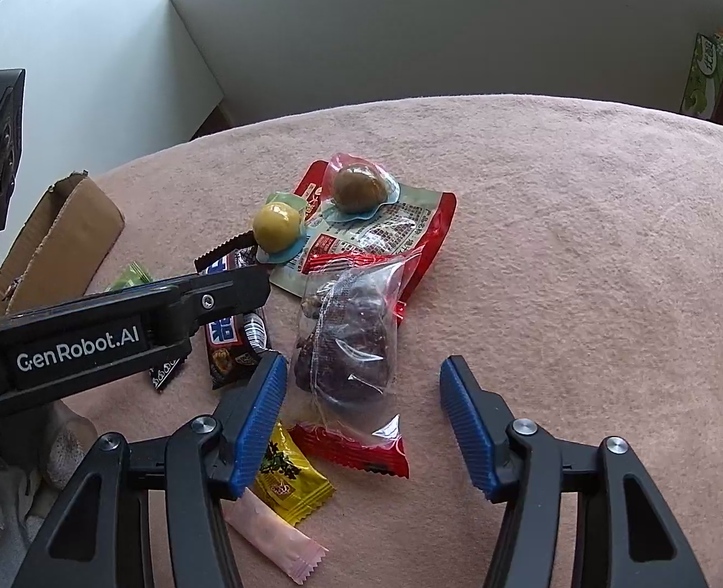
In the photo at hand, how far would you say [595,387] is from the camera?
0.103 metres

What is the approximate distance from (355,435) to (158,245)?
0.200 m

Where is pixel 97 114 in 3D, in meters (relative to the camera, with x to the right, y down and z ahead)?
(-0.445, -0.291, 0.368)

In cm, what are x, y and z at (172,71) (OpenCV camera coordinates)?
(-39.6, -45.6, 50.1)

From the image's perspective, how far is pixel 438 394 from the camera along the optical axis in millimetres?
122

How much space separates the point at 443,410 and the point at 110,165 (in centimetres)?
60.8

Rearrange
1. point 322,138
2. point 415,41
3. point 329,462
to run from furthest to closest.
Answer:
point 415,41 > point 322,138 > point 329,462

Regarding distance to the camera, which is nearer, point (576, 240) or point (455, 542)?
point (455, 542)

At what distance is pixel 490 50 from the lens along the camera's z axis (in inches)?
18.93

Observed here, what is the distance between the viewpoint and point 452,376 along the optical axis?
0.105 meters

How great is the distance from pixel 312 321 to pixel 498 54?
2.150 ft

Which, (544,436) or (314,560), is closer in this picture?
(544,436)

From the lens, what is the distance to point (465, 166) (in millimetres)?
173

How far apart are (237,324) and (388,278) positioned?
6.6 centimetres

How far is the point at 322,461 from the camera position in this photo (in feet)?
0.388

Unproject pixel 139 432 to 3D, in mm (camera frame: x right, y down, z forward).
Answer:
(-121, 78, 143)

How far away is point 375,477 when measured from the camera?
0.111 metres

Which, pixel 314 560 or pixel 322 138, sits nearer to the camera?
pixel 314 560

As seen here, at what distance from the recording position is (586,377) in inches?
4.20

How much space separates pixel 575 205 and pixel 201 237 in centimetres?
22.5

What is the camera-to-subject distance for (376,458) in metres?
0.106

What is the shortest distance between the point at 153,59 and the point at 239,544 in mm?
752

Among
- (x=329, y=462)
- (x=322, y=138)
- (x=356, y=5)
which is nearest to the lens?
(x=329, y=462)
